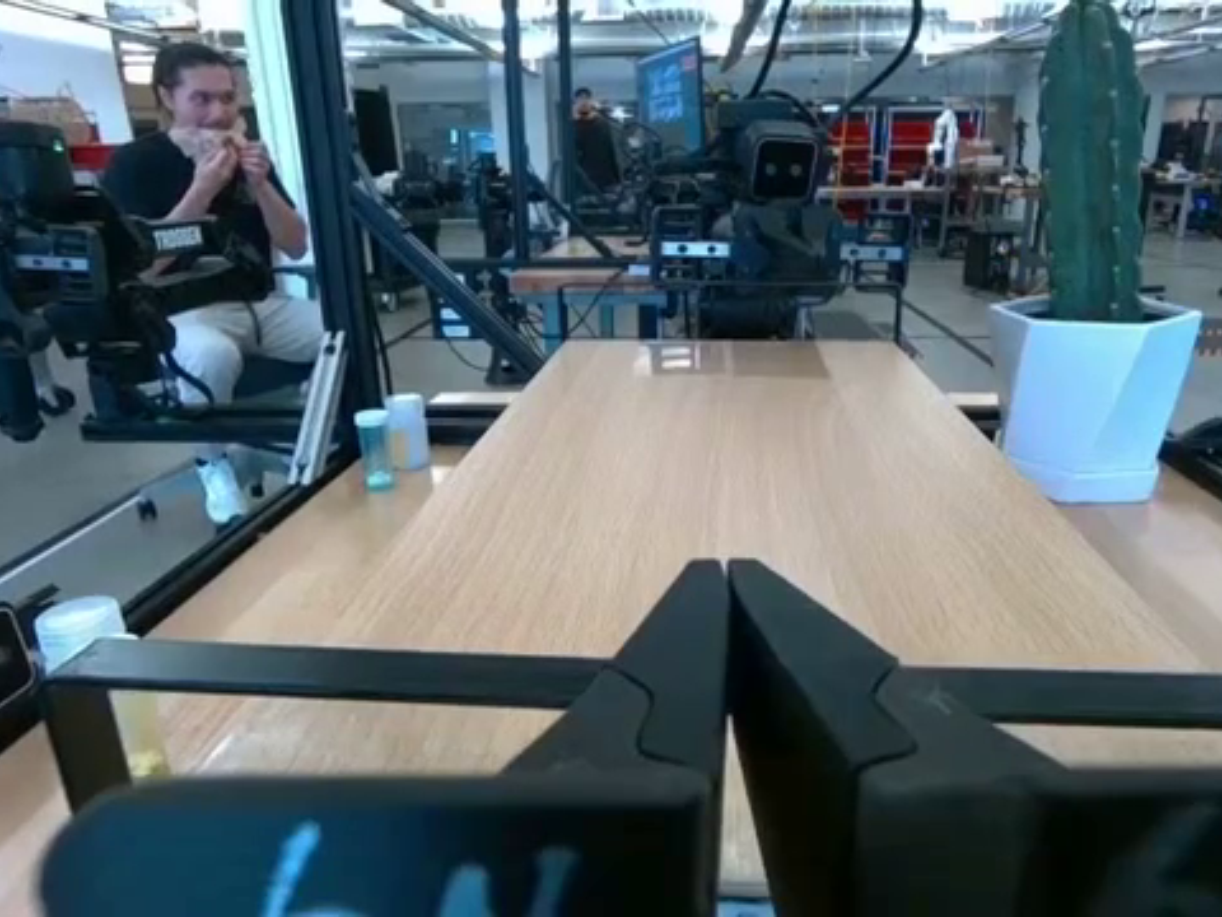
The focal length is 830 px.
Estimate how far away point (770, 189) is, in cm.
58.3
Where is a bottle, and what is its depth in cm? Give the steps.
Location: (406, 408)
Opposite edges: (404, 396), (413, 470)
Size in the image = sqrt((413 - 404)**2 + (470 - 396)**2) = 75 px
Physical size ~ 6.4 cm
Depth = focal length * physical size / size in the image = 830 * 6.4 / 75 = 70.8 cm
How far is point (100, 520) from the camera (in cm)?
283.6
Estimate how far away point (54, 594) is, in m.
0.434
